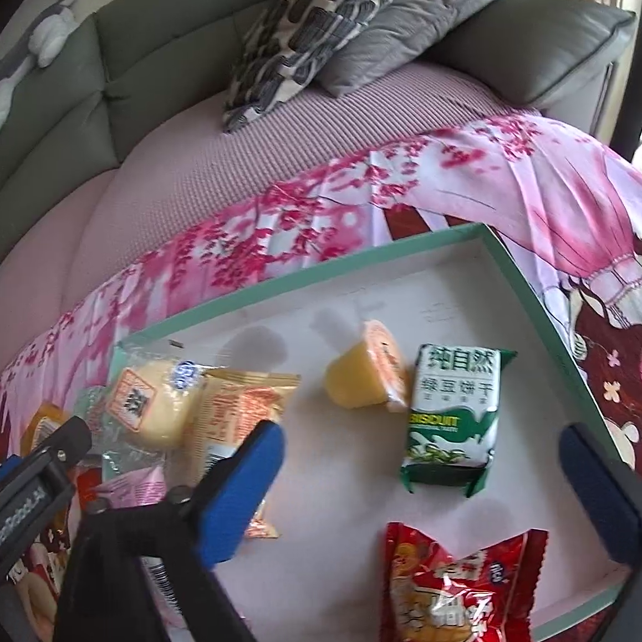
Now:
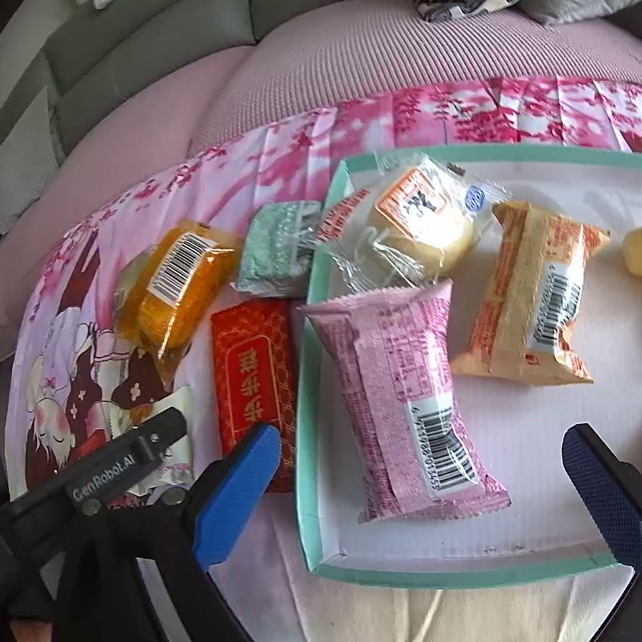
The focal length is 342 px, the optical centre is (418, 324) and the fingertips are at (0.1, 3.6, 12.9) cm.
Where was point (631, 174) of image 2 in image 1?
[367, 273]
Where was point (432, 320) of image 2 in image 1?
[142, 501]
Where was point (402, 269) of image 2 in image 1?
[137, 455]
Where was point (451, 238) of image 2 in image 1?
[168, 420]
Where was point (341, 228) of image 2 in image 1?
[99, 425]
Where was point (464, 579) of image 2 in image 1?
out of view
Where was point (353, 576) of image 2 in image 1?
out of view
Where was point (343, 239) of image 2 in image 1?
[100, 435]
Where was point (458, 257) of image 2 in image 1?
[179, 433]
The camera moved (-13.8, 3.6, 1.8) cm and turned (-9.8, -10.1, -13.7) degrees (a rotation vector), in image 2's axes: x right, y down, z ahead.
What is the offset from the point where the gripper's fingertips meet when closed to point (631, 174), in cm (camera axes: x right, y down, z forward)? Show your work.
Match in image 1: (367, 273)
Lens distortion: too large to triangulate
Estimated depth: about 19.5 cm
Right of the camera: about 15.4 cm
Down from the camera: about -10.9 cm
Offset = (right, down, depth) - fingertips = (15.4, -10.9, 19.5) - (0.1, 3.6, 12.9) = (15.3, -14.5, 6.6) cm
Would the fingertips close on that exact spot? no
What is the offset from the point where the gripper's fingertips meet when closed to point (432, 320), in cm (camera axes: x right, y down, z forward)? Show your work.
Match in image 1: (142, 501)
Lens distortion: too large to triangulate
Estimated depth: about 13.2 cm
Right of the camera = (x - centre x) * depth / focal length = (432 - 418) * 13.2 / 342 = 0.5 cm
Down from the camera = (y - centre y) * depth / focal length = (320 - 324) * 13.2 / 342 = -0.2 cm
Offset = (right, down, depth) - fingertips = (0.5, -0.2, 13.2) - (0.1, 3.6, 12.9) = (0.4, -3.8, 0.3) cm
Would the fingertips close on that exact spot? no
